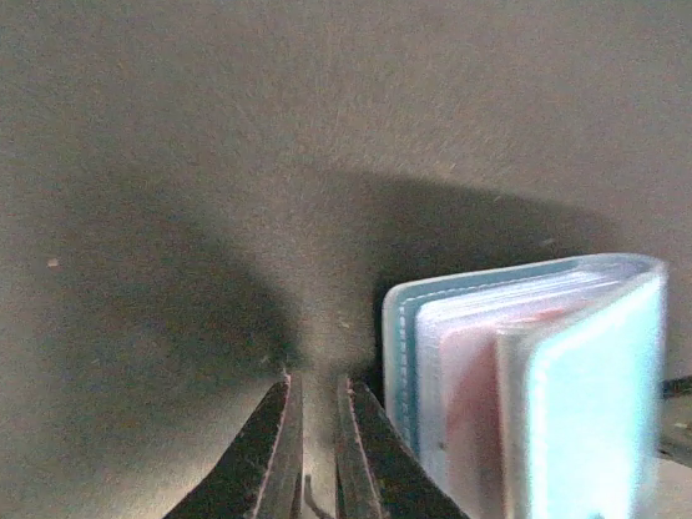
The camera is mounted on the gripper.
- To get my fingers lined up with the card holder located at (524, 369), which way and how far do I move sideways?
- 1.6 in to the right
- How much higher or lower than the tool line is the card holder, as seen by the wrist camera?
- 0.3 in up
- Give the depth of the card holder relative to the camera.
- 3.7 in
